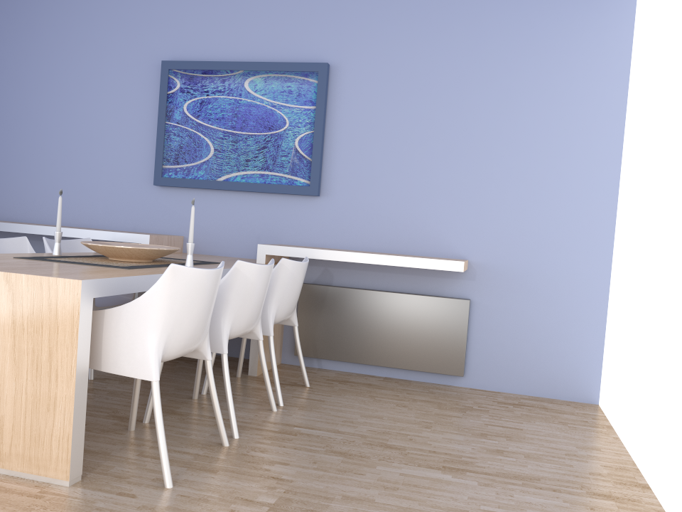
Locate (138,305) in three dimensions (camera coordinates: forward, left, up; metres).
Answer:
(2.29, 0.73, -0.18)

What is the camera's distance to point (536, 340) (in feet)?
13.3

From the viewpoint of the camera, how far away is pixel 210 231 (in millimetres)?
4588

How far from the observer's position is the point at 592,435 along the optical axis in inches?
129

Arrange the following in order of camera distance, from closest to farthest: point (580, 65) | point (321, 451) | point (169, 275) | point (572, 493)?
point (169, 275)
point (572, 493)
point (321, 451)
point (580, 65)

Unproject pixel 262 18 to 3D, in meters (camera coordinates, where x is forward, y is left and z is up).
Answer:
(4.47, 0.55, 1.67)

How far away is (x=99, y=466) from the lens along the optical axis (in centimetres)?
238

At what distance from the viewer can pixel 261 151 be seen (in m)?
4.41

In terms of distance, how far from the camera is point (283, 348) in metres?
4.46

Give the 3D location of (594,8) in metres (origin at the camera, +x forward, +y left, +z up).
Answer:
(3.92, -1.58, 1.54)

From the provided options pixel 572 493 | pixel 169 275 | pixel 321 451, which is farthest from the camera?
pixel 321 451

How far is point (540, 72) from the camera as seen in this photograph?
13.2 feet

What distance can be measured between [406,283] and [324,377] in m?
0.83

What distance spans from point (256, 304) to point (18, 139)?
3113 millimetres

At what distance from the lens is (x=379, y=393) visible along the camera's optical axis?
3.81 meters

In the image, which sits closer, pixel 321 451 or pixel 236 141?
pixel 321 451

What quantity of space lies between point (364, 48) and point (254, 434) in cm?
270

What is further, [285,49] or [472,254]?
[285,49]

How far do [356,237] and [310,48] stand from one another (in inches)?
53.1

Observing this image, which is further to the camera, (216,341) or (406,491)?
(216,341)

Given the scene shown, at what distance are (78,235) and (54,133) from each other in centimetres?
107

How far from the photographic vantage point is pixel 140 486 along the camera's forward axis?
2231 millimetres

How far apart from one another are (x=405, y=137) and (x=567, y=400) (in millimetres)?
2006
